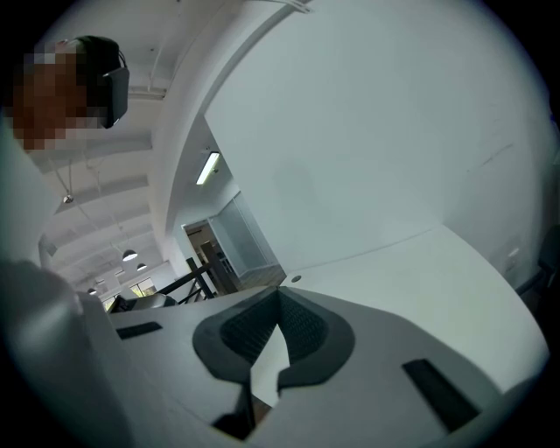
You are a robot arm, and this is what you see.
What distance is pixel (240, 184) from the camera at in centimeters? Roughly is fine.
85

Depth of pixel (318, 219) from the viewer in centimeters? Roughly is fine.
62

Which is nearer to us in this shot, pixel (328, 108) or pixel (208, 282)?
pixel (328, 108)

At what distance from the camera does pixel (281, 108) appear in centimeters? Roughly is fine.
54

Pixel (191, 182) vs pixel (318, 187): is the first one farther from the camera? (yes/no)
Yes.

